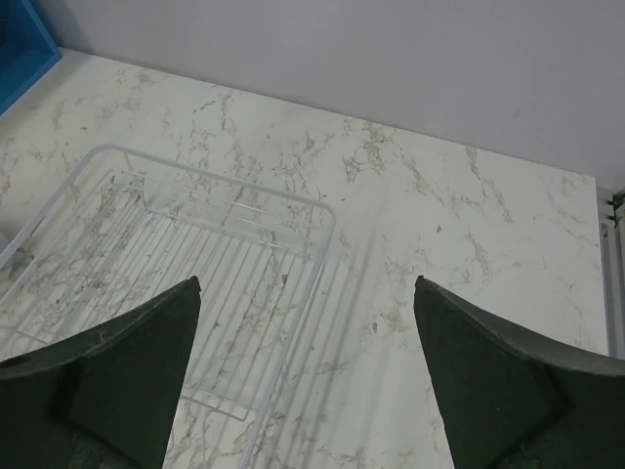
Distance, the spot at pixel (62, 19) to the spot at pixel (373, 379)?
(1) 171 centimetres (2) 80 centimetres

2

what is distance of the spot at pixel (101, 339) to the camera
(1) 16 centimetres (2) 5 centimetres (3) 27 centimetres (4) 9 centimetres

4

What's the camera's distance to the spot at pixel (62, 19)?
(1) 68 centimetres (2) 241 centimetres (3) 104 centimetres (4) 158 centimetres

1

